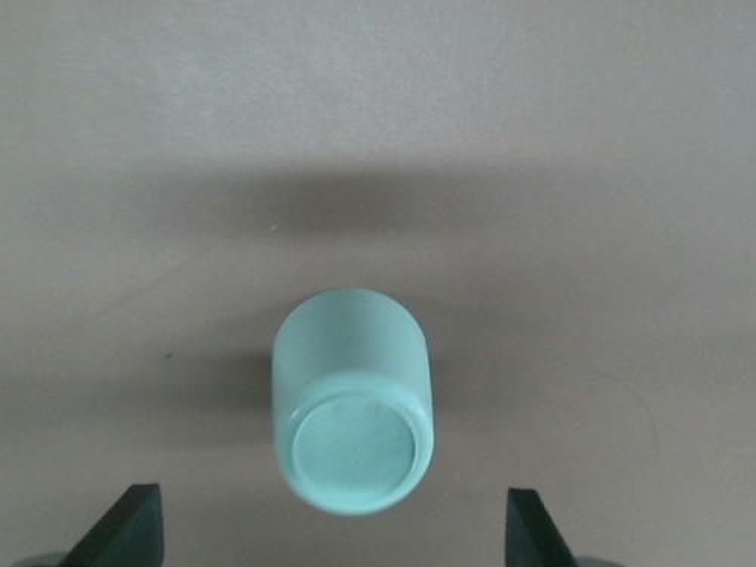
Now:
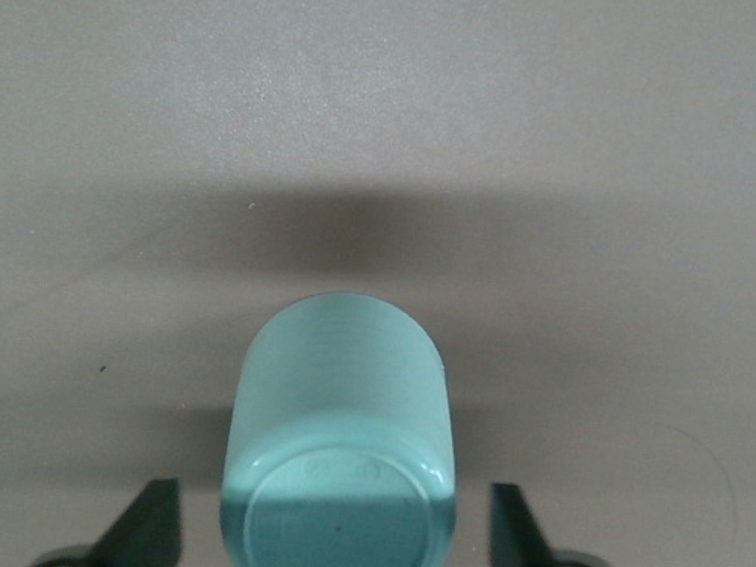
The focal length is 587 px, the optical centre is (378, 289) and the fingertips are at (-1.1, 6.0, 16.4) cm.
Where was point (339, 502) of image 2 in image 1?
[354, 429]
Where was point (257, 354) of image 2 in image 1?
[285, 340]
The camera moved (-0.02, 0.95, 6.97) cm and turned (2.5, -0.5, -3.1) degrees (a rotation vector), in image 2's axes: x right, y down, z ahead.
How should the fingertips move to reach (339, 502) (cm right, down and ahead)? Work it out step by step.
Same point in image 1: (354, 429)
Lens distortion: small
Corrected for the turn = (354, 429) rotated by (-2.5, 0.5, 3.1) degrees = (351, 455)
Parallax in y = 455 − 502 = -47 px
Pixels from centre = 455 − 289 = 166 px
Depth = (focal length × move down − pixels from centre × move ahead) / parallax = (587 × 0.95 − 166 × 6.97) / (-47) = (557.65 − 1157.02) / (-47) = -599.37 / (-47) = 12.8 cm
Right of the camera = (x − centre x) × depth / focal length = (339 − 378) × 12.8 / 587 = -0.9 cm
Down from the camera = (y − centre y) × depth / focal length = (502 − 289) × 12.8 / 587 = 4.6 cm
From the fingertips = (right, down, depth) − fingertips = (-0.9, 4.6, 12.8) − (-1.1, 6.0, 16.4) = (0.2, -1.4, -3.6) cm
Between the fingers? maybe
